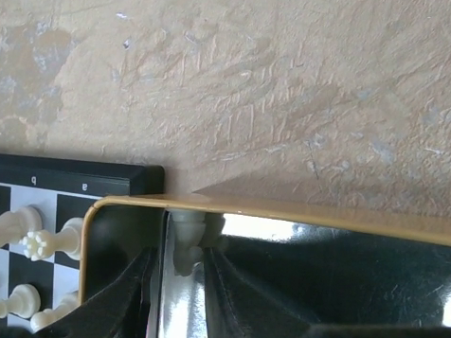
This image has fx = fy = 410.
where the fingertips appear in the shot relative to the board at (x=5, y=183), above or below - below
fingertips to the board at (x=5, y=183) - 103 mm
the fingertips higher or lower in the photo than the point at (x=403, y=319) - higher
